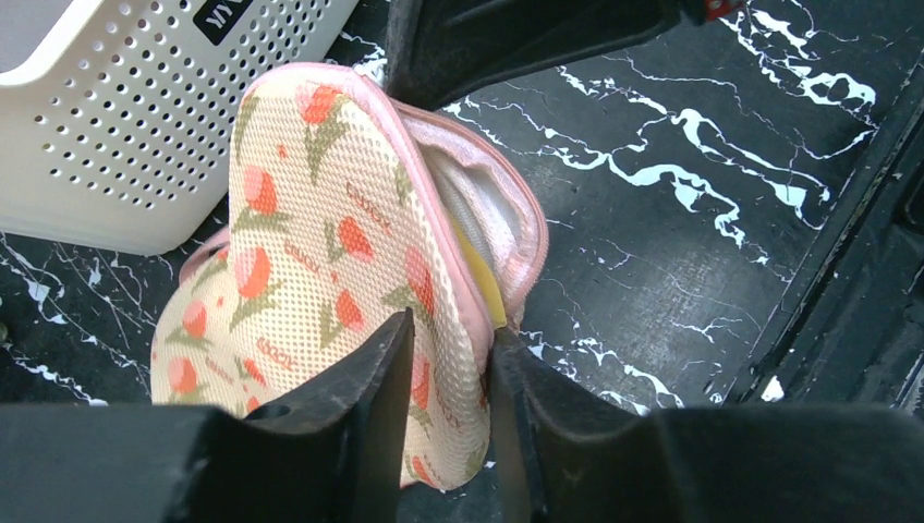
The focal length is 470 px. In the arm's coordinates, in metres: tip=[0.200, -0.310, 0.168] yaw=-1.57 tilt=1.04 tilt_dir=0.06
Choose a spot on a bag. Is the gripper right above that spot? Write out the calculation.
Bag: pixel (389, 220)
Where the gripper would land: (447, 325)
Offset right in the image ≈ -0.016 m
Offset up in the image ≈ 0.031 m
Image right, in the arm's axes = (cos(yaw), sin(yaw)) = (cos(-1.57), sin(-1.57)) = (0.001, -1.000)
Image up, in the arm's axes = (-sin(yaw), cos(yaw)) = (1.000, 0.001)
Move = offset right × image right + offset up × image up = -0.016 × (0.001, -1.000) + 0.031 × (1.000, 0.001) = (0.031, 0.016) m
Target = tip + move = (0.200, -0.310) + (0.031, 0.016) = (0.231, -0.294) m
Distance to move = √(0.031² + 0.016²) = 0.035 m
Lined up (within 0.02 m)? 0.035 ≥ 0.02, so no
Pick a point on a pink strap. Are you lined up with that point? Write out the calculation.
Pink strap: pixel (201, 253)
Where the gripper would land: (447, 325)
Offset right in the image ≈ -0.174 m
Offset up in the image ≈ 0.051 m
Image right, in the arm's axes = (cos(yaw), sin(yaw)) = (cos(-1.57), sin(-1.57)) = (0.001, -1.000)
Image up, in the arm's axes = (-sin(yaw), cos(yaw)) = (1.000, 0.001)
Move = offset right × image right + offset up × image up = -0.174 × (0.001, -1.000) + 0.051 × (1.000, 0.001) = (0.051, 0.174) m
Target = tip + move = (0.200, -0.310) + (0.051, 0.174) = (0.251, -0.136) m
Distance to move = √(0.051² + 0.174²) = 0.181 m
Lined up (within 0.02 m)? 0.181 ≥ 0.02, so no
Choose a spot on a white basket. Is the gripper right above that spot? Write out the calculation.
White basket: pixel (120, 98)
Where the gripper would land: (447, 325)
Offset right in the image ≈ -0.166 m
Offset up in the image ≈ 0.111 m
Image right, in the arm's axes = (cos(yaw), sin(yaw)) = (cos(-1.57), sin(-1.57)) = (0.001, -1.000)
Image up, in the arm's axes = (-sin(yaw), cos(yaw)) = (1.000, 0.001)
Move = offset right × image right + offset up × image up = -0.166 × (0.001, -1.000) + 0.111 × (1.000, 0.001) = (0.111, 0.166) m
Target = tip + move = (0.200, -0.310) + (0.111, 0.166) = (0.311, -0.144) m
Distance to move = √(0.111² + 0.166²) = 0.200 m
Lined up (within 0.02 m)? 0.200 ≥ 0.02, so no
